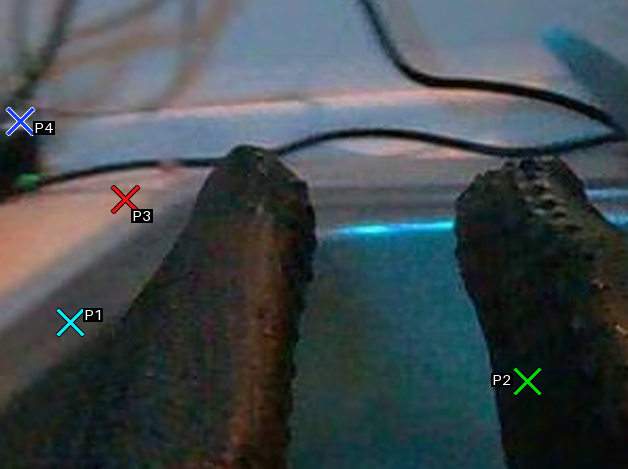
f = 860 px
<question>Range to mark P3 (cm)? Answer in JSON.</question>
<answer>{"estimate_cm": 50.1}</answer>
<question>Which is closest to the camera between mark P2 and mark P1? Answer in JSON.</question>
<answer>{"estimate": "mark P2"}</answer>
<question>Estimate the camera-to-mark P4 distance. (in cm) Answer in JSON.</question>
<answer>{"estimate_cm": 57.6}</answer>
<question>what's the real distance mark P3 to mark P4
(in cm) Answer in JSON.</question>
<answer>{"estimate_cm": 13.0}</answer>
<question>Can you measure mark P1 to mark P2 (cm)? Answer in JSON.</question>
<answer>{"estimate_cm": 31.0}</answer>
